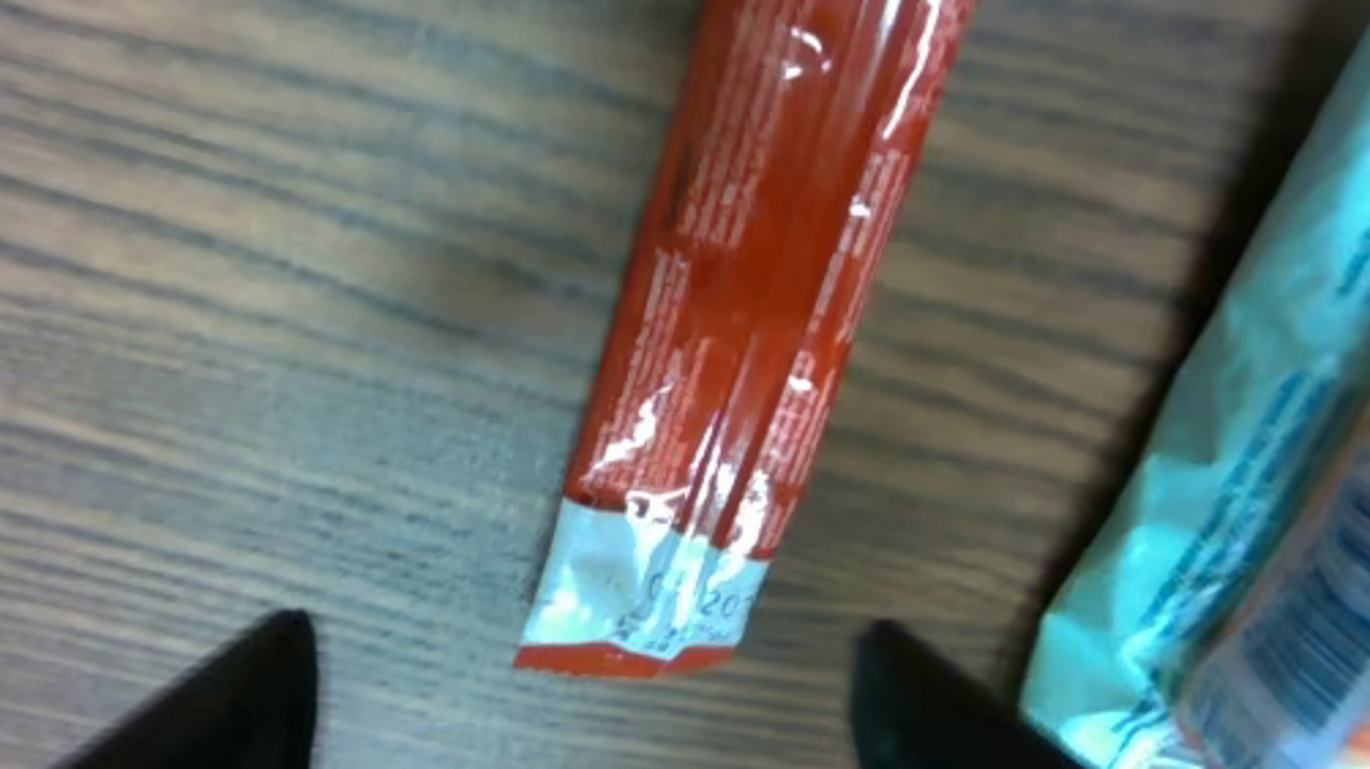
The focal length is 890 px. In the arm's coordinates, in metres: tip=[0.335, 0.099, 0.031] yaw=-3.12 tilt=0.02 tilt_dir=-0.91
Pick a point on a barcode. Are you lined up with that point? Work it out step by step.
Barcode: at (1314, 644)
Going straight down, the gripper lands at: (595, 514)
Gap right in the image ≈ 0.076 m
Gap up in the image ≈ 0.004 m
Image right, in the arm's axes = (cos(yaw), sin(yaw)) = (cos(-3.12), sin(-3.12)) = (-1.000, -0.022)
Image up, in the arm's axes = (-sin(yaw), cos(yaw)) = (0.022, -1.000)
Move = gap right × image right + gap up × image up = 0.076 × (-1.000, -0.022) + 0.004 × (0.022, -1.000) = (-0.076, -0.006) m
Target = tip + move = (0.335, 0.099) + (-0.076, -0.006) = (0.259, 0.093) m
Length of the move = √((-0.076)² + (-0.006)²) = 0.076 m
Lined up (within 0.02 m)? 0.076 ≥ 0.02, so no
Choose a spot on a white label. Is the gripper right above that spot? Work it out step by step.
White label: at (645, 590)
Going straight down, the gripper lands at: (595, 514)
Gap right in the image ≈ 0.007 m
Gap up in the image ≈ -0.012 m
Image right, in the arm's axes = (cos(yaw), sin(yaw)) = (cos(-3.12), sin(-3.12)) = (-1.000, -0.022)
Image up, in the arm's axes = (-sin(yaw), cos(yaw)) = (0.022, -1.000)
Move = gap right × image right + gap up × image up = 0.007 × (-1.000, -0.022) + (-0.012) × (0.022, -1.000) = (-0.007, 0.012) m
Target = tip + move = (0.335, 0.099) + (-0.007, 0.012) = (0.328, 0.111) m
Length of the move = √((-0.007)² + 0.012²) = 0.014 m
Lined up (within 0.02 m)? 0.014 < 0.02, so yes
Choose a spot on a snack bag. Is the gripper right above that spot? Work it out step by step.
Snack bag: at (1324, 710)
Going straight down, the gripper lands at: (595, 514)
Gap right in the image ≈ 0.075 m
Gap up in the image ≈ -0.001 m
Image right, in the arm's axes = (cos(yaw), sin(yaw)) = (cos(-3.12), sin(-3.12)) = (-1.000, -0.022)
Image up, in the arm's axes = (-sin(yaw), cos(yaw)) = (0.022, -1.000)
Move = gap right × image right + gap up × image up = 0.075 × (-1.000, -0.022) + (-0.001) × (0.022, -1.000) = (-0.075, -0.001) m
Target = tip + move = (0.335, 0.099) + (-0.075, -0.001) = (0.260, 0.098) m
Length of the move = √((-0.075)² + (-0.001)²) = 0.075 m
Lined up (within 0.02 m)? 0.075 ≥ 0.02, so no
